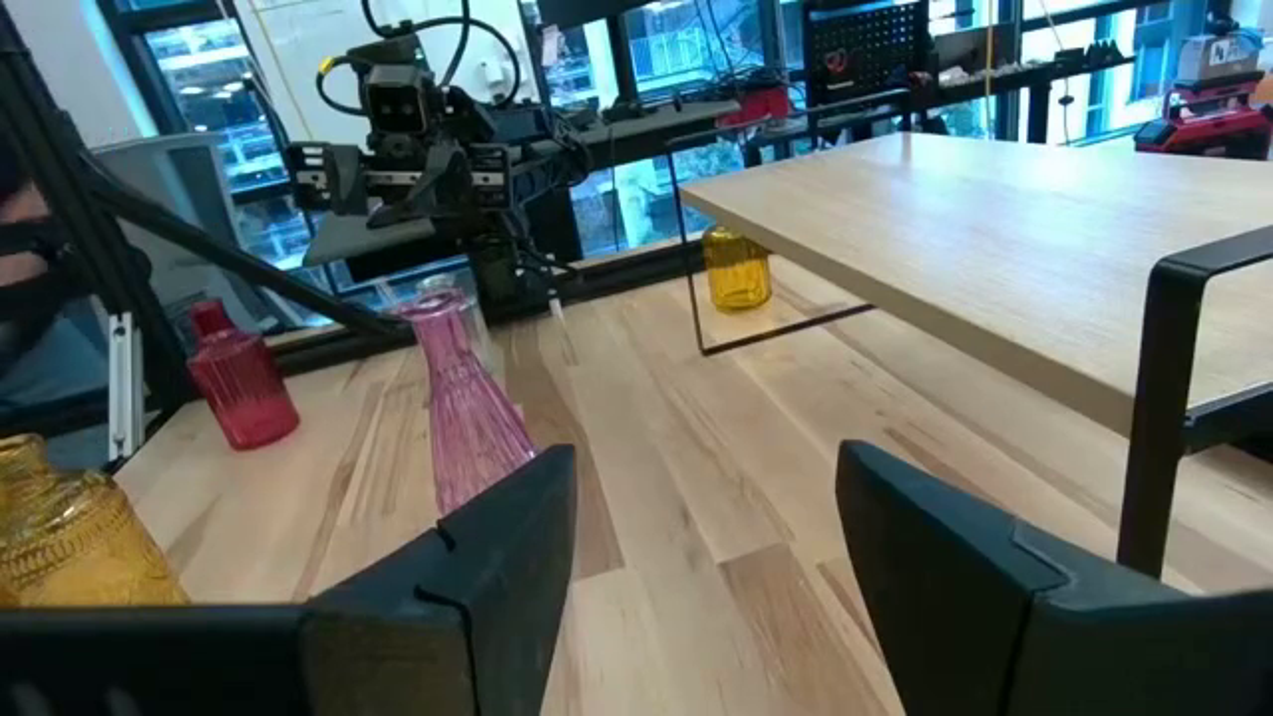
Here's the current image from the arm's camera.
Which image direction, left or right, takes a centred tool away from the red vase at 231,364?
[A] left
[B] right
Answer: [B]
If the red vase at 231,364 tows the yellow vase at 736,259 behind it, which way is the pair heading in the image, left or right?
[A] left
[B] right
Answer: [A]
